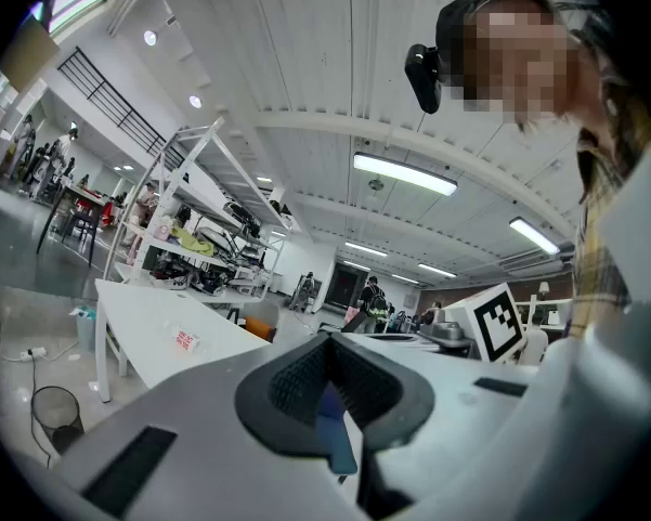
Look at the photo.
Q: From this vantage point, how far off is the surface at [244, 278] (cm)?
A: The distance between the lens and the surface at [244, 278] is 236.3 cm.
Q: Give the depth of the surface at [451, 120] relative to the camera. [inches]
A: Seen from the camera, the surface at [451, 120] lies at a depth of 38.7 in.
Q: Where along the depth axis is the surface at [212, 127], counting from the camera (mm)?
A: Measured from the camera, the surface at [212, 127] is 814 mm away.
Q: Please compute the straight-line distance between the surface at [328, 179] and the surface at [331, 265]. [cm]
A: The Euclidean distance from the surface at [328, 179] to the surface at [331, 265] measures 309.6 cm.
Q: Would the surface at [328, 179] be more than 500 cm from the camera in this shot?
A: nope
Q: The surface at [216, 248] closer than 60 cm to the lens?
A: nope
